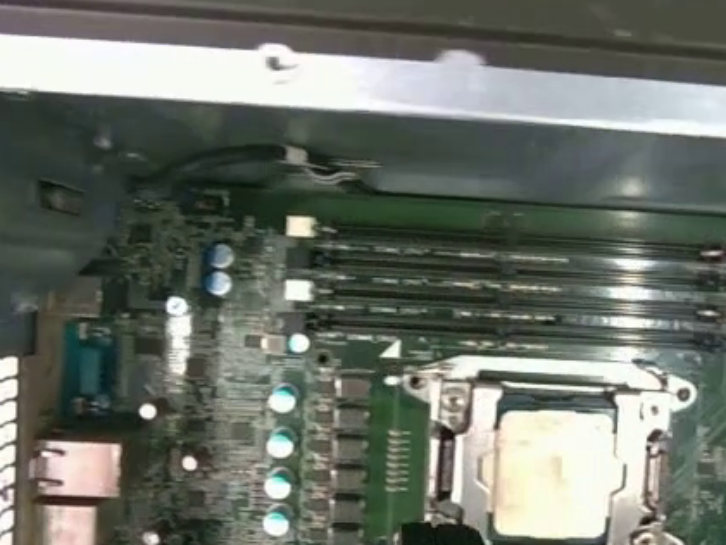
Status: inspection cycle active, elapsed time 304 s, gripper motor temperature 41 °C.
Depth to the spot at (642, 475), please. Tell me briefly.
Its depth is about 22.8 centimeters.
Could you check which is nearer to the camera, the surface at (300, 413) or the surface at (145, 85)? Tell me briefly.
Closer: the surface at (145, 85)
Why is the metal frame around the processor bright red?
It is not red; it is silver.
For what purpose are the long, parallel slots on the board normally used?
They are normally used to hold memory modules.
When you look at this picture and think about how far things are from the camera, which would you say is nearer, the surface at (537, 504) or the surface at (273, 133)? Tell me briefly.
Going with the surface at (273, 133).
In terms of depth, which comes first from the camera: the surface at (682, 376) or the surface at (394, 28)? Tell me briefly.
Closer: the surface at (394, 28)
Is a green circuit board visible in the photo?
Yes, a green circuit board is visible.
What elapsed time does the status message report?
304 s
